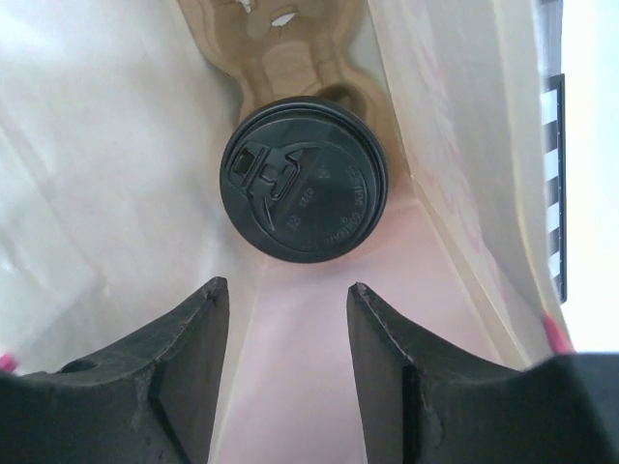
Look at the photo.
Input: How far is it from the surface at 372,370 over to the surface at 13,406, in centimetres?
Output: around 7.7 cm
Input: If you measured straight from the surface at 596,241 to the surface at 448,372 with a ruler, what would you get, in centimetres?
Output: around 64.3 cm
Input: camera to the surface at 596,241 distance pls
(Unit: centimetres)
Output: around 59.1 cm
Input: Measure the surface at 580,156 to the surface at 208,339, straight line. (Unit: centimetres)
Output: around 62.3 cm
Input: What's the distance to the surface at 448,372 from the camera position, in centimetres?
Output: around 7.0 cm
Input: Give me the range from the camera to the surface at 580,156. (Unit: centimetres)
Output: around 57.5 cm
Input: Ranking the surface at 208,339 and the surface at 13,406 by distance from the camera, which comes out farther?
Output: the surface at 208,339
